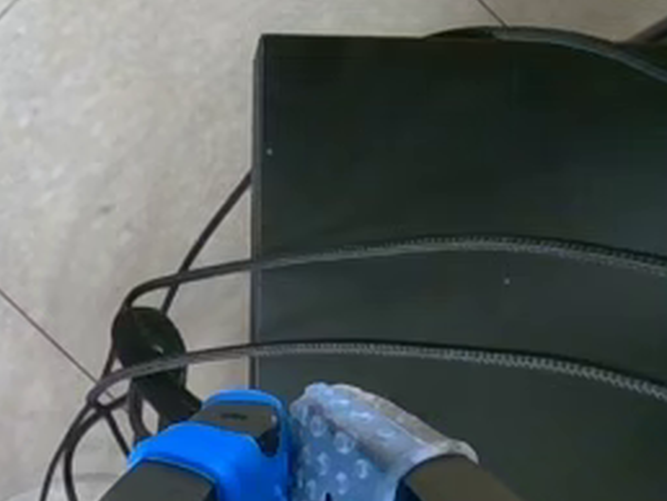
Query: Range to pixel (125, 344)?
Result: About 40 centimetres.
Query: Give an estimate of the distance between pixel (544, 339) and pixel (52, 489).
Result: Roughly 54 centimetres.
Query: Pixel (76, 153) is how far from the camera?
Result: Pixel (76, 153) sits about 82 centimetres away.
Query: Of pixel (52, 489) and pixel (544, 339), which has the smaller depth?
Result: Pixel (544, 339) is closest.
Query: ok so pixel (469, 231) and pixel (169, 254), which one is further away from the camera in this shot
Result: Pixel (169, 254), I'd say.
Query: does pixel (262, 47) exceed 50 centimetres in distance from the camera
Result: no
